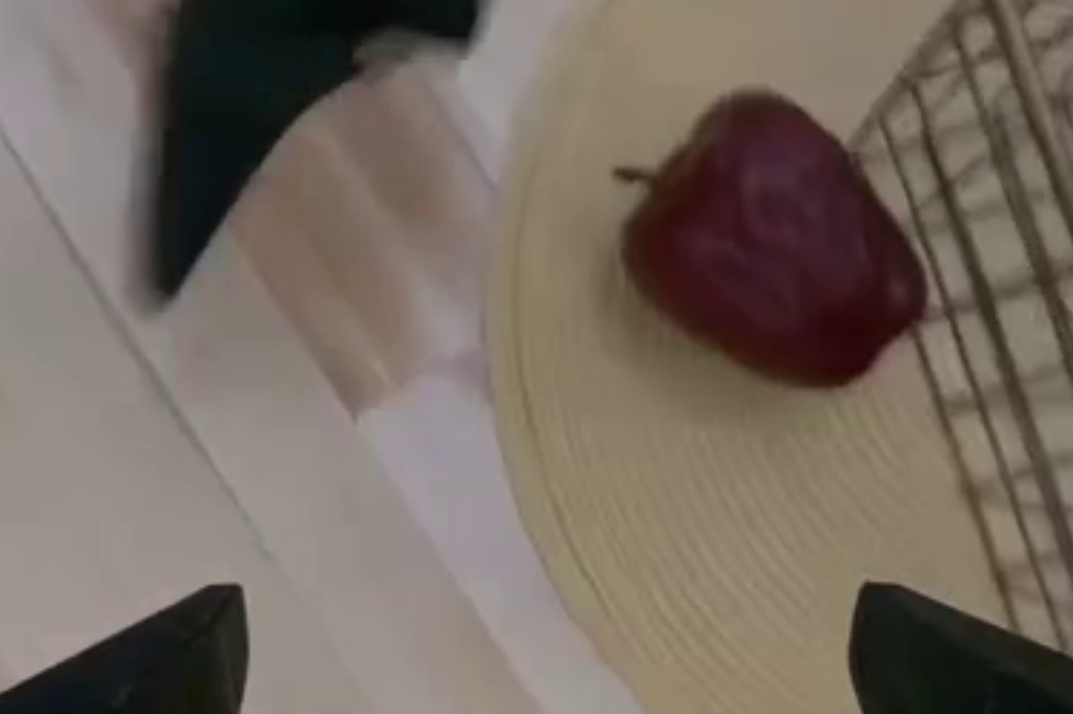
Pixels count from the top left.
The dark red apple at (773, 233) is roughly 6.4 centimeters across.
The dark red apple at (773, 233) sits 25.0 centimeters from the camera.
